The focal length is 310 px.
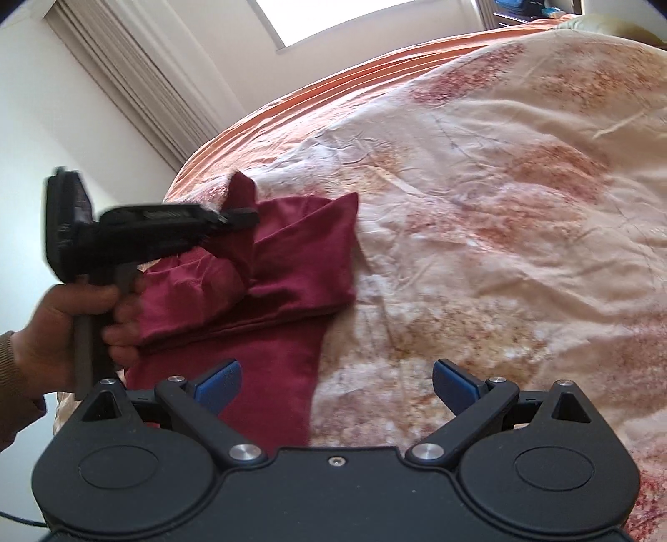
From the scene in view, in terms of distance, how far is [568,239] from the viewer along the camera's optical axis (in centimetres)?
24.3

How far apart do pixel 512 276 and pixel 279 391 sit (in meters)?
0.26

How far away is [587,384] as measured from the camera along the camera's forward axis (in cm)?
18.0

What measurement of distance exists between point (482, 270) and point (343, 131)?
0.41 meters

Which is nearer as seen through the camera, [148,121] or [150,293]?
[150,293]

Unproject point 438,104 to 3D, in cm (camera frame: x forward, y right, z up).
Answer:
(45.4, 17.6, 31.9)

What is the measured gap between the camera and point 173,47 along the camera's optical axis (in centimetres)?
158.1

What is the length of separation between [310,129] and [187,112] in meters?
1.84

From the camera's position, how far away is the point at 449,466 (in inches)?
2.12

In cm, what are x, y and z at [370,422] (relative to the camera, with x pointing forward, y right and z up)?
(25.1, 2.8, -11.8)

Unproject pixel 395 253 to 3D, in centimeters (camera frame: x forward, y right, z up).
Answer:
(34.2, 6.4, 3.8)

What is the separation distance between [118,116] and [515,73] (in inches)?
108.92

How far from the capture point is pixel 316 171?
489 mm

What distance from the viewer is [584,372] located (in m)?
0.18

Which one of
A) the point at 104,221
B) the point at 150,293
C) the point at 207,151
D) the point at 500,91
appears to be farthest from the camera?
the point at 207,151

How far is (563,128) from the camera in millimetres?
302

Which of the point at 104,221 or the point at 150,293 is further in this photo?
the point at 150,293

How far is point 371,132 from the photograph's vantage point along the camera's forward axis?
1.647 feet

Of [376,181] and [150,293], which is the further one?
[150,293]

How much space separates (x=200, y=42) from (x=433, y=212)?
254.4 cm

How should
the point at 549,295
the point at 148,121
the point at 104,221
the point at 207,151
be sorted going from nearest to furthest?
the point at 104,221 < the point at 549,295 < the point at 207,151 < the point at 148,121

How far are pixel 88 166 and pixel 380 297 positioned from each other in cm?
229.0

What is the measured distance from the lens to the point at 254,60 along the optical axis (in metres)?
1.89
